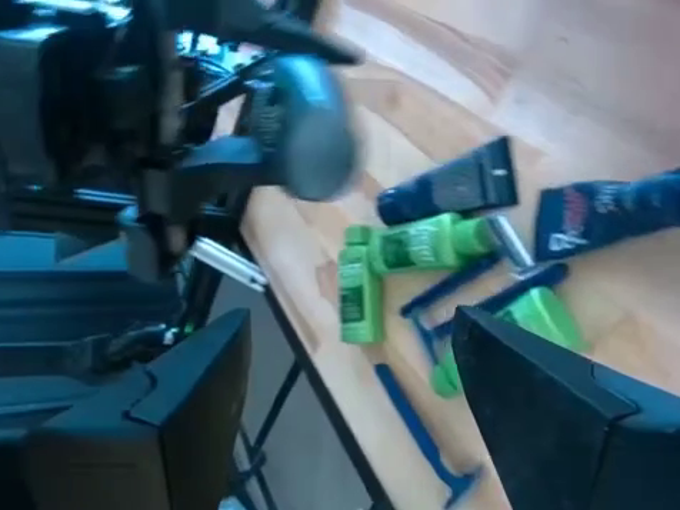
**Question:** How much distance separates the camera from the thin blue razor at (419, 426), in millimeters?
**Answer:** Approx. 338mm.

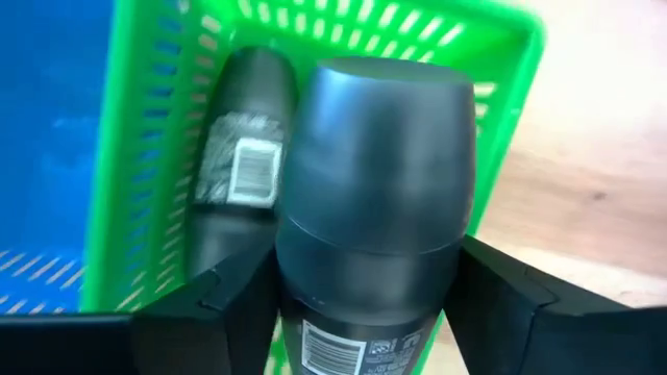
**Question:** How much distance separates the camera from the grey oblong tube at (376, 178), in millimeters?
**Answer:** Approx. 65mm.

